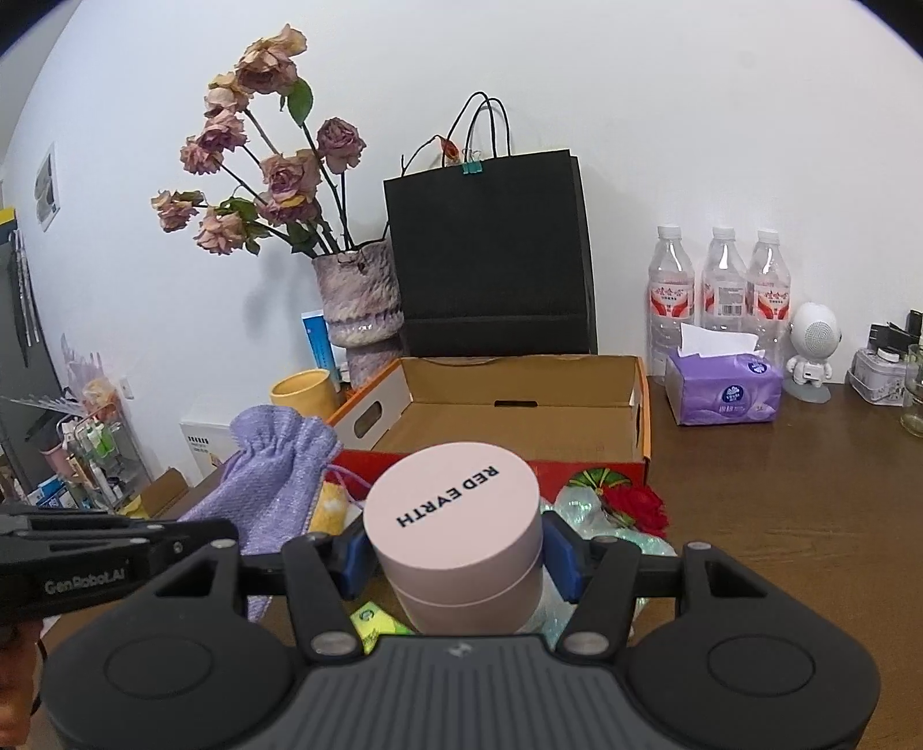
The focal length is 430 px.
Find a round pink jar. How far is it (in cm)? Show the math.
Pixel: (455, 525)
Edges: (369, 540), (542, 536)
Apparent size = √((542 - 369)² + (540 - 536)²) = 173 px
True size ≈ 4.7 cm
Depth = focal length · true size / apparent size = 430 · 4.7 / 173 = 11.7 cm
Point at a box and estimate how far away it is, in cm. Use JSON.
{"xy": [644, 416], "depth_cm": 36.4}
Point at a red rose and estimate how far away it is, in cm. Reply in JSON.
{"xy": [634, 502], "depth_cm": 28.5}
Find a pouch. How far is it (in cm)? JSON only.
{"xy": [270, 472], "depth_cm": 20.8}
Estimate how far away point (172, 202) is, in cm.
51.0
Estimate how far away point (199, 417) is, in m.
1.14
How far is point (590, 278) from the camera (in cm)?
52.6
